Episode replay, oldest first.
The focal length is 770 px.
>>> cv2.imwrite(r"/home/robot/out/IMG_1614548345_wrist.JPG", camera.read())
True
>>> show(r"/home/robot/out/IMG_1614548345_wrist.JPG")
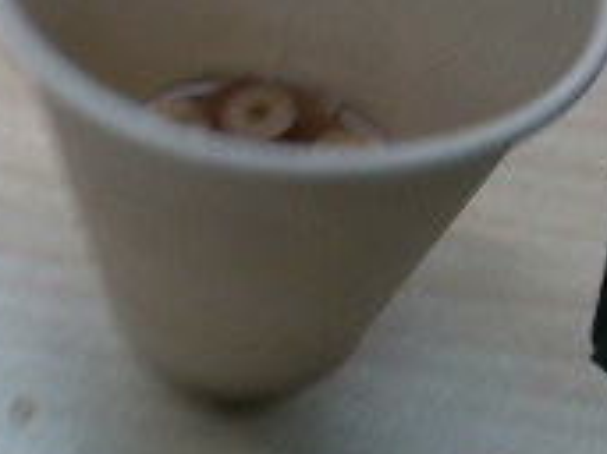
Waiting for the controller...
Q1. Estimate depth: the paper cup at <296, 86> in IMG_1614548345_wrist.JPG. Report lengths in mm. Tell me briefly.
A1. Somewhere near 149 mm.

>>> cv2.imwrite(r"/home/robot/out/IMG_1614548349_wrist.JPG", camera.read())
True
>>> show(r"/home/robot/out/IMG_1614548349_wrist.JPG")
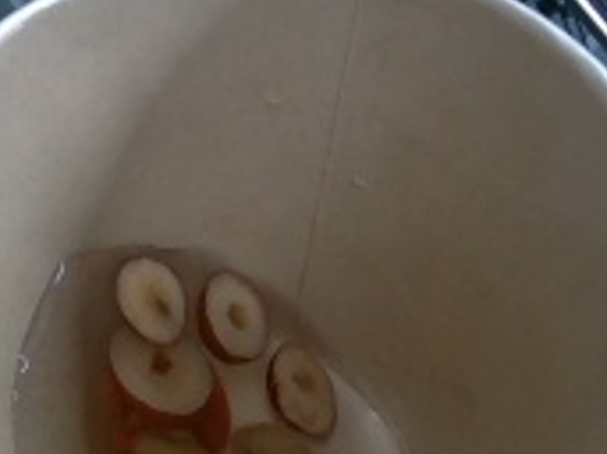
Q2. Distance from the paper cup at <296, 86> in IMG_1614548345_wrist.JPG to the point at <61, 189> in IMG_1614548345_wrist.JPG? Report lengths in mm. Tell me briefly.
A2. Looks like 55 mm.

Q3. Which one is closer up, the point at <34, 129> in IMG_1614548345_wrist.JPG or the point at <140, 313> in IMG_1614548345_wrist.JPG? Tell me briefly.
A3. The point at <140, 313> in IMG_1614548345_wrist.JPG, it seems.

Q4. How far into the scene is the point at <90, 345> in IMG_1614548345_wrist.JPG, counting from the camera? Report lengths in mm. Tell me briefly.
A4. Its depth is about 144 mm.

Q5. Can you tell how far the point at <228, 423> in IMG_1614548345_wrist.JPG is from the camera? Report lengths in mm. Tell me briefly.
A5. Roughly 141 mm.

